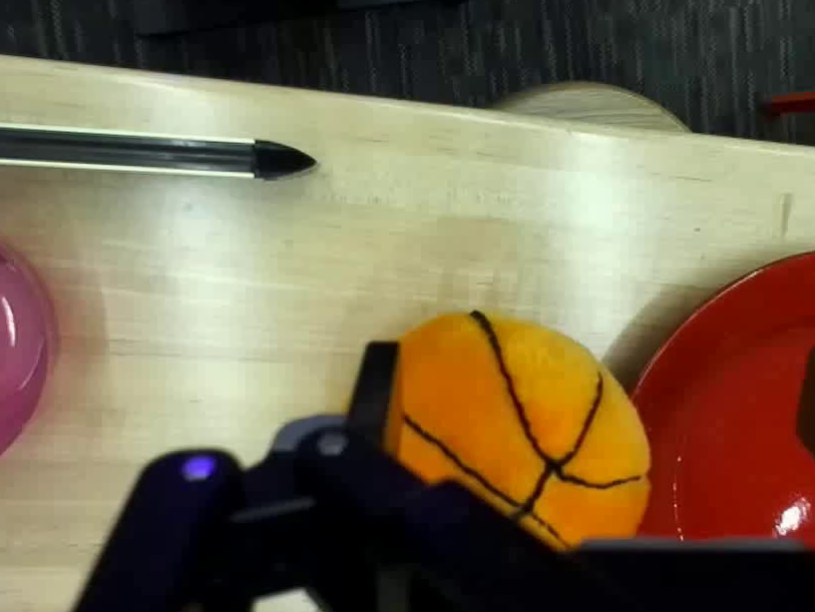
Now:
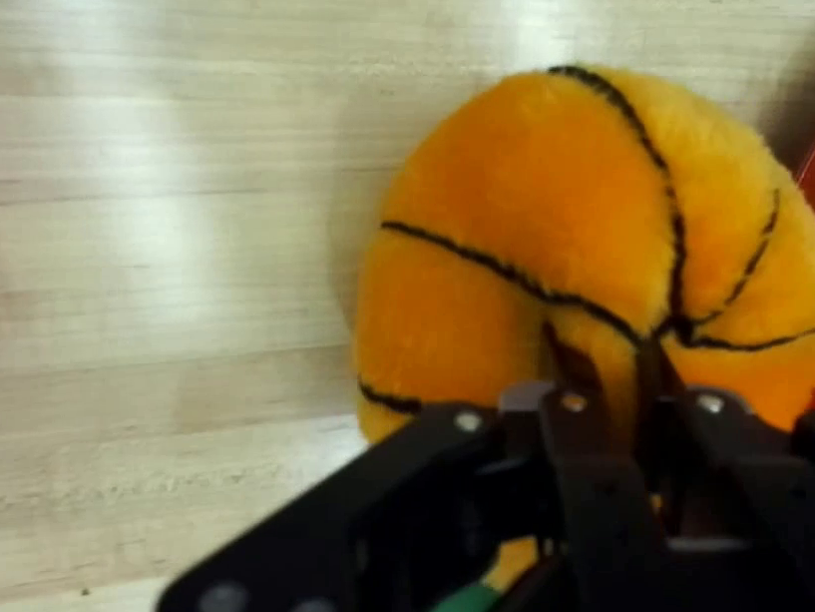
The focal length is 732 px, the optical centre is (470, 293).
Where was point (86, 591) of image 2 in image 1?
out of view
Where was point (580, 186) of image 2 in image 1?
[440, 393]
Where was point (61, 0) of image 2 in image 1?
[179, 241]
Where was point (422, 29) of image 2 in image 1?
[392, 272]
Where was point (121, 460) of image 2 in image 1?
hidden
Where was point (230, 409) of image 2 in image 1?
hidden
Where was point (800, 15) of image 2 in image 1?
[649, 281]
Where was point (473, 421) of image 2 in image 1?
on the gripper
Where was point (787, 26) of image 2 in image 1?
[640, 287]
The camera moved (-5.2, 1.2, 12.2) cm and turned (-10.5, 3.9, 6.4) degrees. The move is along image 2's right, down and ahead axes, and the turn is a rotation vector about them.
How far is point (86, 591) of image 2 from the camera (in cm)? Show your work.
In image 1: out of view, so can't triangulate
Depth by eye: about 24.5 cm
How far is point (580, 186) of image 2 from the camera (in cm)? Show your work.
In image 1: (440, 393)
Lens distortion: small
With the camera's turn undone = (440, 393) rotated by (10.5, -3.9, -6.4) degrees = (394, 264)
Shift in x = 394 - 580 = -186 px
Pixels from centre = 394 - 470 = -76 px
Depth = (focal length * move right - pixels from centre * move ahead) / shift = (732 * (-5.2) - (-76) * 12.2) / (-186) = (-3806.4 - (-927.2)) / (-186) = -2879.2 / (-186) = 15.5 cm
